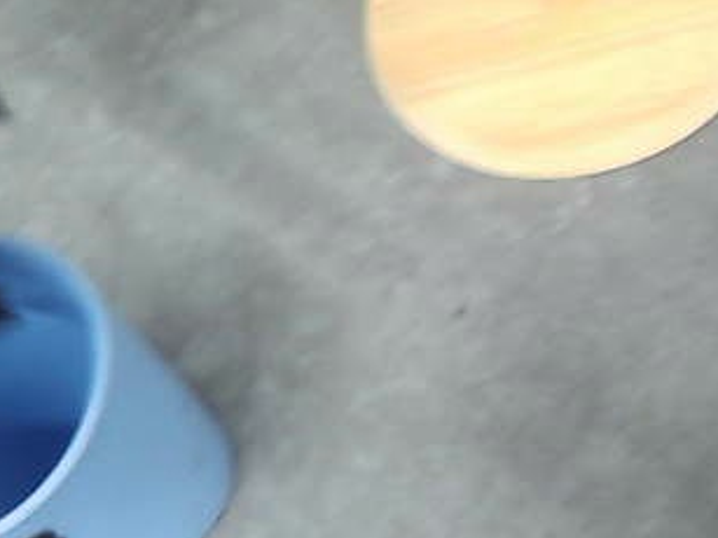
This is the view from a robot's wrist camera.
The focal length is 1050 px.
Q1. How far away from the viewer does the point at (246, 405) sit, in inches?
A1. Approx. 14.5 inches

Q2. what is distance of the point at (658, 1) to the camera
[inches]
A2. Approx. 14.6 inches

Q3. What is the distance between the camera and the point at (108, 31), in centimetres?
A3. Approx. 45.6 centimetres

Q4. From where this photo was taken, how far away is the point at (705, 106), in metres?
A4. Approx. 0.355 metres

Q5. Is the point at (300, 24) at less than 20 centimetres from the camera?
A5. No

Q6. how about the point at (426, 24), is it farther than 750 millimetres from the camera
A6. No

